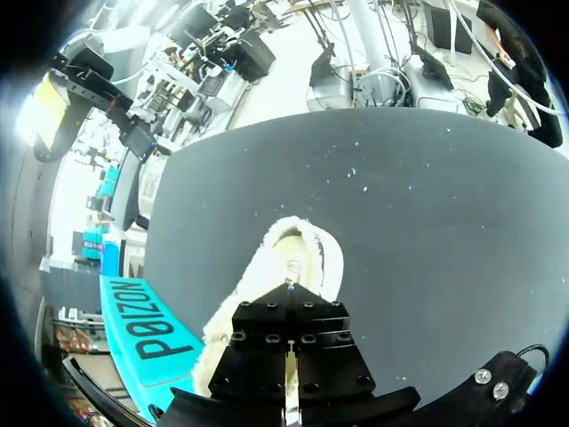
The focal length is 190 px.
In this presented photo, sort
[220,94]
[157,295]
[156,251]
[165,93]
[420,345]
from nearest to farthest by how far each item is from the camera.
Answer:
[420,345], [157,295], [156,251], [220,94], [165,93]

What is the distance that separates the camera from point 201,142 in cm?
38.6

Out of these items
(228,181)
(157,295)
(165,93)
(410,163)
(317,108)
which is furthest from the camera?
(165,93)

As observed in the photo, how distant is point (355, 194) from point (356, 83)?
81.9cm

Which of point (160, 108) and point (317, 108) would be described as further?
point (160, 108)

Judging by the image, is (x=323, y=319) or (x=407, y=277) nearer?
(x=323, y=319)

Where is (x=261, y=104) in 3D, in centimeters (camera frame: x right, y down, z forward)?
(-25.7, -104.4, 147.8)

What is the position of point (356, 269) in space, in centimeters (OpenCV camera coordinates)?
(6.6, 5.0, 17.5)

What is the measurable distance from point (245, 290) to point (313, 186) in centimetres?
13.7

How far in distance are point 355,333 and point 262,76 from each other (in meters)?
2.251

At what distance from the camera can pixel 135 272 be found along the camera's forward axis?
1.165 metres

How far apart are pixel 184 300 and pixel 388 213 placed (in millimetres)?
369

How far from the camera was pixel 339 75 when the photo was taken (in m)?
0.759

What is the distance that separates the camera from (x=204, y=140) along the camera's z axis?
1.252ft

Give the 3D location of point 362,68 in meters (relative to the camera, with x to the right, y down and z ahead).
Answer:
(0.452, -0.943, 0.827)

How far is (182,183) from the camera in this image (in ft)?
1.252

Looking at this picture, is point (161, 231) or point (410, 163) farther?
point (161, 231)

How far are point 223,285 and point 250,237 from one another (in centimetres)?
8.6

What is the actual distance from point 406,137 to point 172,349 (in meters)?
0.445

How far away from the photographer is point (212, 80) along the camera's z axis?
1.388 meters

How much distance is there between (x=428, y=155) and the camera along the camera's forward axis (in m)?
0.156

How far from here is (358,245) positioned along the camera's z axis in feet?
0.586

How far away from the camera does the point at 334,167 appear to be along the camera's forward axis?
0.684ft
